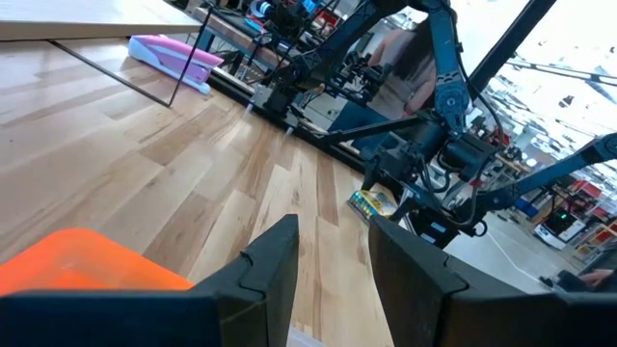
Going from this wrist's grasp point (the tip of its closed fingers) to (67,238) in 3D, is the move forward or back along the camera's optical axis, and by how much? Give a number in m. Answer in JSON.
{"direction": "forward", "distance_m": 0.112}

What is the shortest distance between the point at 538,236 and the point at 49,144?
5500mm

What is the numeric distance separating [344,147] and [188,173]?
48.8 cm

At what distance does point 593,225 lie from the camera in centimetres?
398.8

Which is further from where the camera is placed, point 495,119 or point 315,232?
point 495,119

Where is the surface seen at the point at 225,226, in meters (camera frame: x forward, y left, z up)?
(0.369, 0.101, -0.060)

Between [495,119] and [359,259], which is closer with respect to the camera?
[359,259]

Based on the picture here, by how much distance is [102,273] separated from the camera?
235mm

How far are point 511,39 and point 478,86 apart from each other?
0.107 meters

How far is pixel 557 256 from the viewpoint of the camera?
444.9cm

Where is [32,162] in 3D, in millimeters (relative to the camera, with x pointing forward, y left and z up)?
(295, 265, 14)

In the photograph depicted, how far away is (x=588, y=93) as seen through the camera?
3.731 m

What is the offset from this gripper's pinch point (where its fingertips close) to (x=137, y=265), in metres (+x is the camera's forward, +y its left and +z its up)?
(0.128, 0.143, -0.049)

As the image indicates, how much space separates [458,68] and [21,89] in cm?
65.1

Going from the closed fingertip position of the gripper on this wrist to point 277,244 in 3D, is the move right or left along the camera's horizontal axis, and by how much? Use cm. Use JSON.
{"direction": "left", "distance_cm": 1.9}

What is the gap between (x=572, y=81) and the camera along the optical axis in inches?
148.71

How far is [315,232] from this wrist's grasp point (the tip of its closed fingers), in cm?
36.1

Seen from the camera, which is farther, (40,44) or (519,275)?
(519,275)

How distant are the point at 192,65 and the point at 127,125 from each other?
269mm

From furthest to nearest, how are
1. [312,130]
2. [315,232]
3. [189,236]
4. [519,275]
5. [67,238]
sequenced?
[519,275]
[312,130]
[315,232]
[189,236]
[67,238]

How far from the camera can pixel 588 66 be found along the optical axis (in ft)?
12.001

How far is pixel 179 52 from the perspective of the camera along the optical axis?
0.630 metres

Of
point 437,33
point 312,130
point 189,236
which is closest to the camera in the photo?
point 189,236

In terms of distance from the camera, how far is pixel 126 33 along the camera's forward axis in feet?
0.975

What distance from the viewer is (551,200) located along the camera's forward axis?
4.235 meters

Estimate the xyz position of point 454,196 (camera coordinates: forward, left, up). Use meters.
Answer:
(0.579, -0.267, -0.036)

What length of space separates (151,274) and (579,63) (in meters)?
5.006
